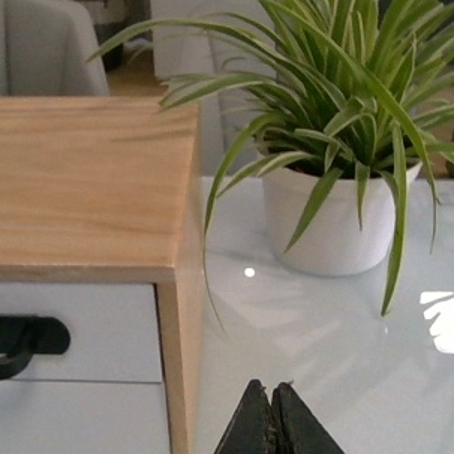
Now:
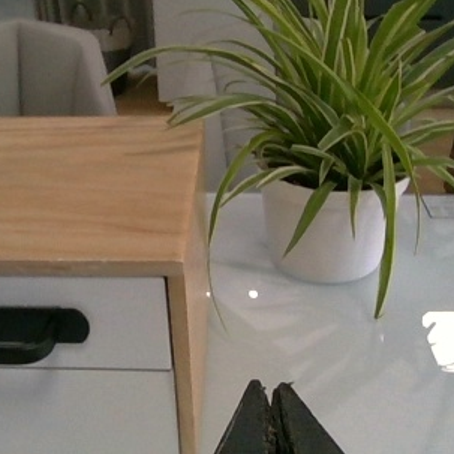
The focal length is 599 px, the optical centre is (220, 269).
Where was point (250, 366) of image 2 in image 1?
[250, 365]
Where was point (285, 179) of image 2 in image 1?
[288, 166]
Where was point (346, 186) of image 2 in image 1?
[354, 173]
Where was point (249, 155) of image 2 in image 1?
[249, 138]
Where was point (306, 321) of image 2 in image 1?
[308, 317]
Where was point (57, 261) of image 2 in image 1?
[32, 265]
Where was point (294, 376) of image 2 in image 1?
[295, 376]
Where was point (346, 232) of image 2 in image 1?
[353, 223]
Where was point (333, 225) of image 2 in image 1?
[339, 215]
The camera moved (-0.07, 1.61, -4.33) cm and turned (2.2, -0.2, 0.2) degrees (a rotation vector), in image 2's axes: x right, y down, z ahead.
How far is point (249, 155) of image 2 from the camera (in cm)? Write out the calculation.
Same point in image 1: (249, 138)
Lens distortion: small
Corrected for the turn = (249, 138) rotated by (-2.2, 0.2, -0.2) degrees = (250, 162)
Disparity in y = 162 - 155 = 7 px, too small to triangulate
Estimated depth ≈ 64.8 cm
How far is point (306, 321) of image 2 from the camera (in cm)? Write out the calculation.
Same point in image 1: (308, 317)
Lens distortion: small
Corrected for the turn = (308, 317) rotated by (-2.2, 0.2, -0.2) degrees = (311, 340)
Disparity in y = 340 - 321 = 19 px
Pixels from centre = 340 - 269 = 71 px
Depth = (focal length · move down - pixels from centre · move ahead) / disparity = (599 · 1.61 - 71 · (-4.33)) / 19 = (964.39 - (-307.43)) / 19 = 1271.82 / 19 = 66.9 cm
